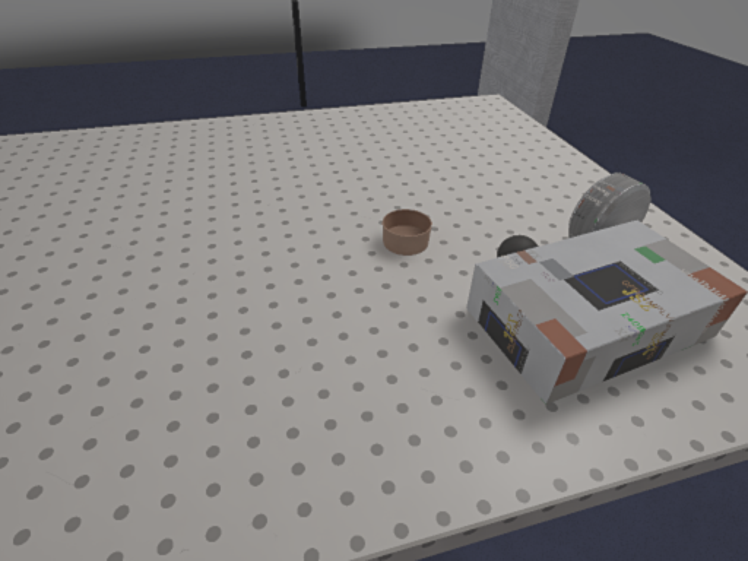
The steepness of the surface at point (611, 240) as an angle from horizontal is 0 degrees.
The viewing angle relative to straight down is 50 degrees.
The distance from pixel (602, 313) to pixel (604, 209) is 141 millimeters.
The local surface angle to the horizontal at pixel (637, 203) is 90 degrees.
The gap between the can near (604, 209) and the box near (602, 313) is 7 millimeters.
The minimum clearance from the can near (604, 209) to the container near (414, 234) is 142 millimeters.
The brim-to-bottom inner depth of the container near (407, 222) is 20 millimeters.
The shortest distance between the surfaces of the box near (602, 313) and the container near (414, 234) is 92 millimeters.
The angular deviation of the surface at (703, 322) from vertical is 0 degrees.
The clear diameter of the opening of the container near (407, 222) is 52 millimeters.
